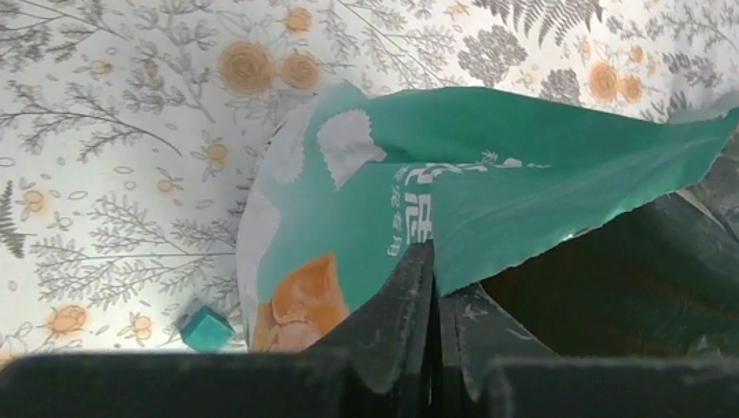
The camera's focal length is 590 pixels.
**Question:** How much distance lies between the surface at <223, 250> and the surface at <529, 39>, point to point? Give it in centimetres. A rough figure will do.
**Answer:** about 34cm

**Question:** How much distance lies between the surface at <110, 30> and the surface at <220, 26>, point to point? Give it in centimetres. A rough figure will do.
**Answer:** about 7cm

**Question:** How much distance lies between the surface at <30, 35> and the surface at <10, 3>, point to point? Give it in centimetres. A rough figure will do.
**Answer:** about 2cm

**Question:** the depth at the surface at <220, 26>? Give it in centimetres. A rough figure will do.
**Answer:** about 44cm

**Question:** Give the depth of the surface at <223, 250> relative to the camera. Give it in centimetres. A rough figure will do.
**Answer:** about 46cm

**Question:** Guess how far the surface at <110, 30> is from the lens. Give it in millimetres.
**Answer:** about 416mm

